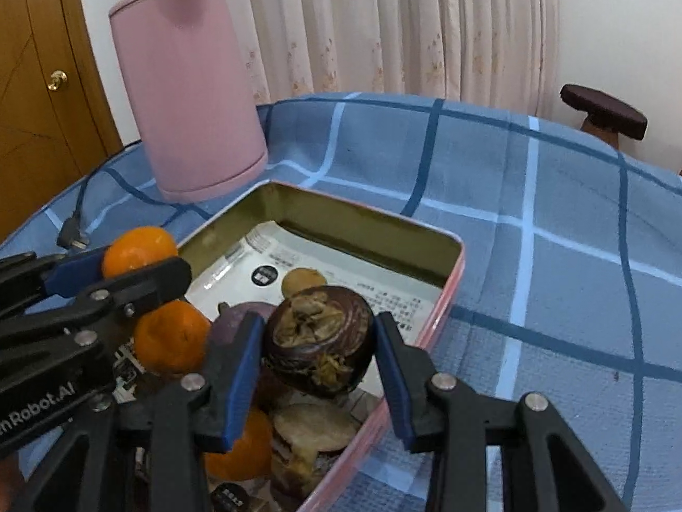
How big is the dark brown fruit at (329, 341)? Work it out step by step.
Real size ≈ 3.8 cm
Opposite edges: (267, 322), (372, 354)
Size in pixels = √((372 − 267)² + (354 − 322)²) = 110 px
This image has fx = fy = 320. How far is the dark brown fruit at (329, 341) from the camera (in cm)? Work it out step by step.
Distance = focal length × real size / size in pixels = 320 × 3.8 / 110 = 11.1 cm
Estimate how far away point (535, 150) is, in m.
0.239
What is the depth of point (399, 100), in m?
0.314
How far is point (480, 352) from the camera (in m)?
0.154
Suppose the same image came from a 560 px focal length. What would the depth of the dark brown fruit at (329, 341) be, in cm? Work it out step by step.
Distance = focal length × real size / size in pixels = 560 × 3.8 / 110 = 19.3 cm
